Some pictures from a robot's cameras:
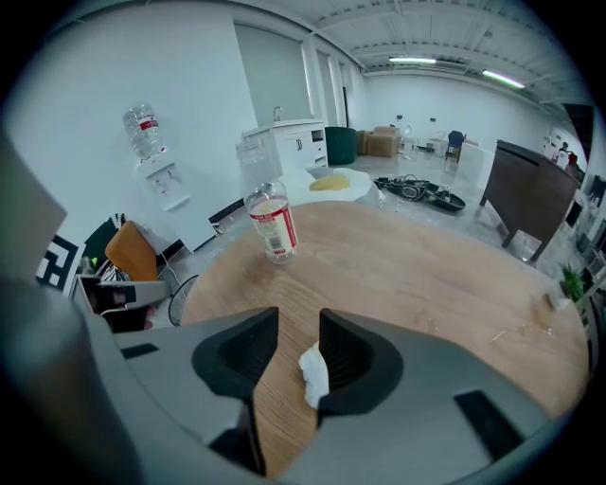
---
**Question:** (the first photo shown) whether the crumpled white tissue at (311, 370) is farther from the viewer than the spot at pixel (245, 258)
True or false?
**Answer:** false

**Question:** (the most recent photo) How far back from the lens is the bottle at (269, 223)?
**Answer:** 20 cm

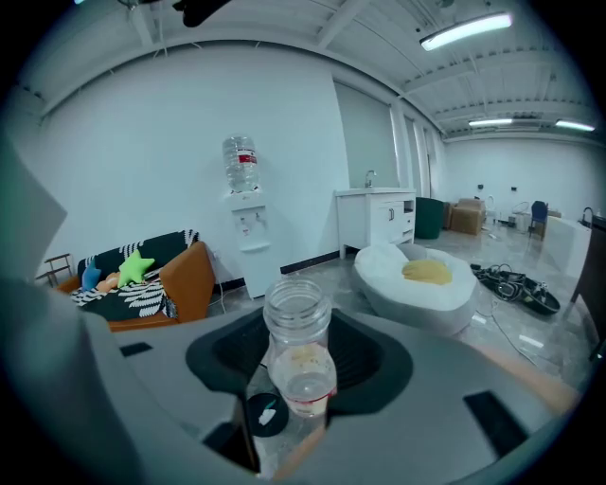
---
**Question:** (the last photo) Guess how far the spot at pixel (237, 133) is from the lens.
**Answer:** 101 cm

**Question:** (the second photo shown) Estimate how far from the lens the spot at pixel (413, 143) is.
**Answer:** 225 cm

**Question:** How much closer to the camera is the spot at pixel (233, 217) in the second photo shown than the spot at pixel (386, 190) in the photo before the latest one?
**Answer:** 40 cm

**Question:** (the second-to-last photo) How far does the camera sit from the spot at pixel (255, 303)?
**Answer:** 20 cm

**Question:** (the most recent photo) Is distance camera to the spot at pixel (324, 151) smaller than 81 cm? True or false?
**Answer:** false

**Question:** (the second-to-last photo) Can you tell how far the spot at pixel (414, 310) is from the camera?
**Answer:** 15 cm

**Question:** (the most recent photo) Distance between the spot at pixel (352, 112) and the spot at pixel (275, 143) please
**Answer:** 137 cm

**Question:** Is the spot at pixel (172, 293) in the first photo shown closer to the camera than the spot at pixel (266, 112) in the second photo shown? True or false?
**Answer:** true

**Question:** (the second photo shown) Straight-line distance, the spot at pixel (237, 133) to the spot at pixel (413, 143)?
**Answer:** 343 cm

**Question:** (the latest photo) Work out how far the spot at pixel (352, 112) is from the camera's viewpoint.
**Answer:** 153 cm

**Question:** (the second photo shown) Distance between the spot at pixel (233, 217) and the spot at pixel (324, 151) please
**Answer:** 116 cm

